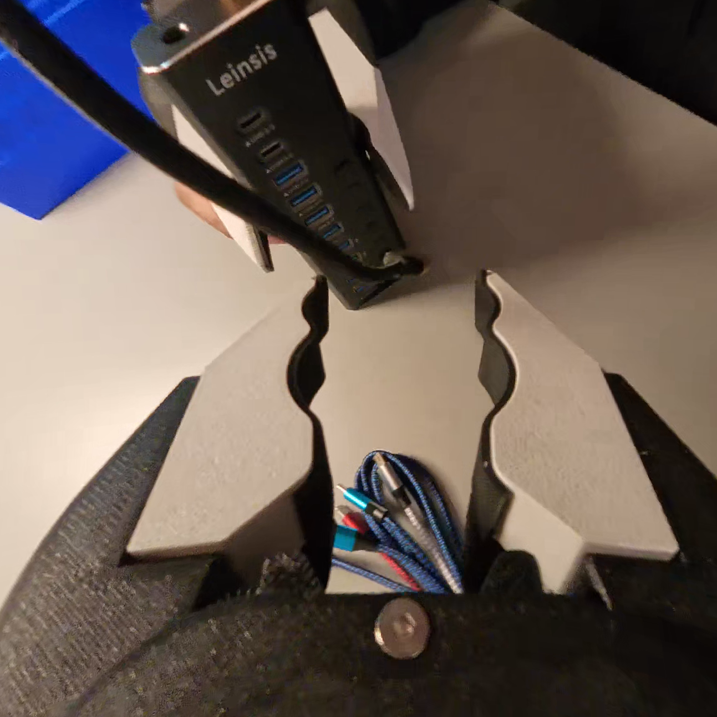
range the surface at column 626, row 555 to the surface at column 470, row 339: 7.4 inches.
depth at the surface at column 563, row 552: 2.5 inches.
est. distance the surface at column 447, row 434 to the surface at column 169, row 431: 6.7 inches.
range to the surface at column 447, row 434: 9.1 inches.
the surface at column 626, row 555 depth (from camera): 2.4 inches.
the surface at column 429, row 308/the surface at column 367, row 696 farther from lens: The surface at column 429, row 308.
